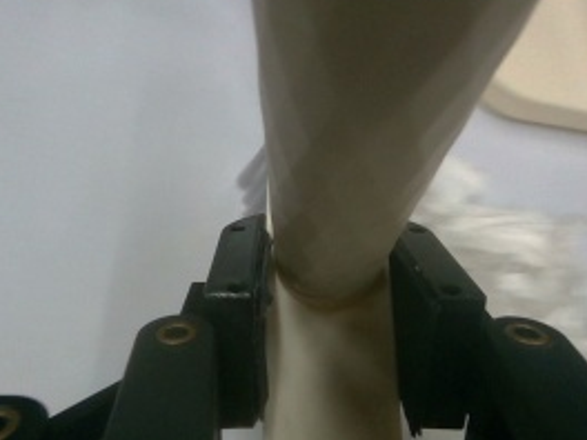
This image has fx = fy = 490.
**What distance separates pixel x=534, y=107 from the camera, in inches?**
9.6

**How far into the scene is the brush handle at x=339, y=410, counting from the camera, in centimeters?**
8.0

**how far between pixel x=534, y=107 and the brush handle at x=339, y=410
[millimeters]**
217

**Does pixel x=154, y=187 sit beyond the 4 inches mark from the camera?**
yes

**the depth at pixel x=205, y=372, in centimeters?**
6.4

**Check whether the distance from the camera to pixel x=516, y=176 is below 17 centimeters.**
no

